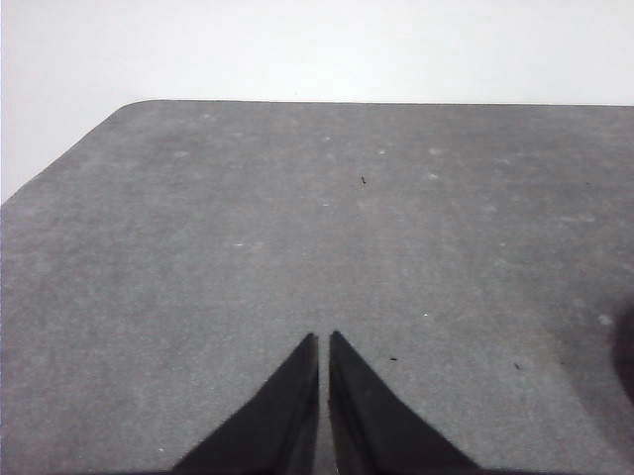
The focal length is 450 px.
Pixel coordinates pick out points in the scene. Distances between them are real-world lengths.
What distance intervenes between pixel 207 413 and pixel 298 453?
170mm

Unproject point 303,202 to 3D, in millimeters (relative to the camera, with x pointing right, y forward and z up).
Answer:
(-20, 436, 35)

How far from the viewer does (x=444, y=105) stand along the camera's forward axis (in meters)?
0.702

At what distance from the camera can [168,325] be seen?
11.58 inches

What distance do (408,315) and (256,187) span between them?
0.226 metres

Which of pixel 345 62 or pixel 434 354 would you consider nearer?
pixel 434 354

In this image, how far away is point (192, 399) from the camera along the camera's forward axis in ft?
0.811

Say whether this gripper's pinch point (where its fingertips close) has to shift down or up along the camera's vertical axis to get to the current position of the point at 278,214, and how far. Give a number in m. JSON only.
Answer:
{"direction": "up", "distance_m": 0.052}

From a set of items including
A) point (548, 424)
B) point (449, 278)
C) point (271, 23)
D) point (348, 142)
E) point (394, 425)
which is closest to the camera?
point (394, 425)

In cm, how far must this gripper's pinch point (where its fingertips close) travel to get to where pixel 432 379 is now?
15.8

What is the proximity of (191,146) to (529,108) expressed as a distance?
1.658ft

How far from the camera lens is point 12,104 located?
67.4 cm

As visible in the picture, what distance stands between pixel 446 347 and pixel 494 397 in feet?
0.132

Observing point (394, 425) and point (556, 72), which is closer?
point (394, 425)

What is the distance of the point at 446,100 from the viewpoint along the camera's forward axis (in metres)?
0.707

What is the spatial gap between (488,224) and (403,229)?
79mm

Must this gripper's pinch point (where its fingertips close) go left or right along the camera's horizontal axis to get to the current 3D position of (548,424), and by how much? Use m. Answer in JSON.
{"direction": "right", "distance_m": 0.116}

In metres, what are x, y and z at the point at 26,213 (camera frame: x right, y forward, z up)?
(-0.271, 0.411, 0.023)

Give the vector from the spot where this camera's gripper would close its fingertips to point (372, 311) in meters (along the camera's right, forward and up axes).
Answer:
(0.032, 0.184, -0.020)

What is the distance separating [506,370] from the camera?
0.870 ft

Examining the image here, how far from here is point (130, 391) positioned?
0.251 m

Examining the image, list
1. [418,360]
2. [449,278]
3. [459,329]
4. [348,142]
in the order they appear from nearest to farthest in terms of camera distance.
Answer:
1. [418,360]
2. [459,329]
3. [449,278]
4. [348,142]

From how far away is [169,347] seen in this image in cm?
27.8

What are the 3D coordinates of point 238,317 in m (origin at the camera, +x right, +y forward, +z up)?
(-0.058, 0.301, -0.053)

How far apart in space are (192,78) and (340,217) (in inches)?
15.85

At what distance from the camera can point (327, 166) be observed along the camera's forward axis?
1.659 feet

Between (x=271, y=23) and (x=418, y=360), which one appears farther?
(x=271, y=23)
